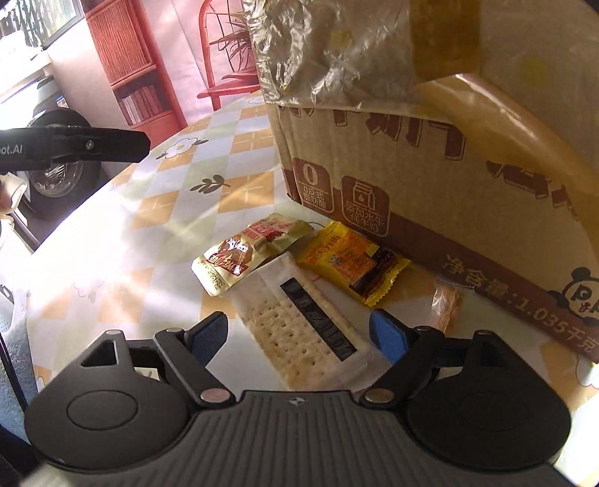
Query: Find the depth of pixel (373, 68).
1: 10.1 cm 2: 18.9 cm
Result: 1
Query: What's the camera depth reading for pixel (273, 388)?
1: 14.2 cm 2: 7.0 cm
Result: 1
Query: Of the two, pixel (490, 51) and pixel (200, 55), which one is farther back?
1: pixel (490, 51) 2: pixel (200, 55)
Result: 2
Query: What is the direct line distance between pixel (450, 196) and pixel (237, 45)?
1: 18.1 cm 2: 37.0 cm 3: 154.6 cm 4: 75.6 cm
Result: 4
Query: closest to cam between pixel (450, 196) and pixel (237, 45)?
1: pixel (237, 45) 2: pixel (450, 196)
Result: 2
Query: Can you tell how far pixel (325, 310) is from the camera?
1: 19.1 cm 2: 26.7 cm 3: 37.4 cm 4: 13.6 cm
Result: 4
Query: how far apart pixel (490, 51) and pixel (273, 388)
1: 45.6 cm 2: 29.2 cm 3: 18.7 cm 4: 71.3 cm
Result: 3
